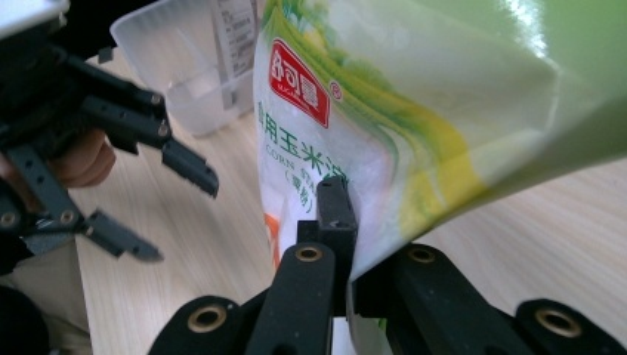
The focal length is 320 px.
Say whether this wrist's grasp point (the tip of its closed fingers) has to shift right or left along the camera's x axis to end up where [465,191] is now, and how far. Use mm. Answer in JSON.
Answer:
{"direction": "right", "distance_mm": 22}

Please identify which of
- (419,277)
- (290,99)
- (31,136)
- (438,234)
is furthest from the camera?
(438,234)

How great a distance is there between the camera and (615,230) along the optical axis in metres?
0.224

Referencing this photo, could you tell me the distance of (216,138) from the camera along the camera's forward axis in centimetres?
34.9

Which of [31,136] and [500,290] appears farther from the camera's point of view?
[500,290]

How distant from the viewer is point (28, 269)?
38.2 cm

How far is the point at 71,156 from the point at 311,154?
166 millimetres

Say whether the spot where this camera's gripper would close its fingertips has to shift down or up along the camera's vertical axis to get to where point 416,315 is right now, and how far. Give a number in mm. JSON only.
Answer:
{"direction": "down", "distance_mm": 18}

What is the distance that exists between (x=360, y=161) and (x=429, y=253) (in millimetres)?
35

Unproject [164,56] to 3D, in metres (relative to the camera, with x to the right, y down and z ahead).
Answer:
(-0.185, -0.150, 0.399)

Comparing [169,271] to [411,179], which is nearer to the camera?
[411,179]

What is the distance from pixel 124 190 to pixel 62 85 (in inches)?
6.43

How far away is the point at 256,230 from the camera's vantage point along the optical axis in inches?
10.67

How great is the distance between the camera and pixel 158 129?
0.625 ft

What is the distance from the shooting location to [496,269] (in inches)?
8.66

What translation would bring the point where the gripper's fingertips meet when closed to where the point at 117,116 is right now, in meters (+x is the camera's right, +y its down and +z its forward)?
(-0.123, -0.042, 0.074)

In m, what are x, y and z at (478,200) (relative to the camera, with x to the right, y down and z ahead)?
(0.033, 0.005, 0.063)

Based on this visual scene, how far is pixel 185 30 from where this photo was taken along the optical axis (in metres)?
0.396

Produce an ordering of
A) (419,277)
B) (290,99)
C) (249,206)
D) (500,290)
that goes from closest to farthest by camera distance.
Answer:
1. (419,277)
2. (290,99)
3. (500,290)
4. (249,206)

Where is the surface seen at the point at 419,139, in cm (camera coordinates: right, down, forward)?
(2.6, -0.9, 7.7)

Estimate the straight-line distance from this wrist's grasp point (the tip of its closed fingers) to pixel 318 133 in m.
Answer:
0.024

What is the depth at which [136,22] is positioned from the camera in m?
0.362

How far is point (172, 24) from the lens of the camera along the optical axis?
15.15 inches

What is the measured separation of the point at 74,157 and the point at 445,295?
0.227 m

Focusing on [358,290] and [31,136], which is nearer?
[358,290]

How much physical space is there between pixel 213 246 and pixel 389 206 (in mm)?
220
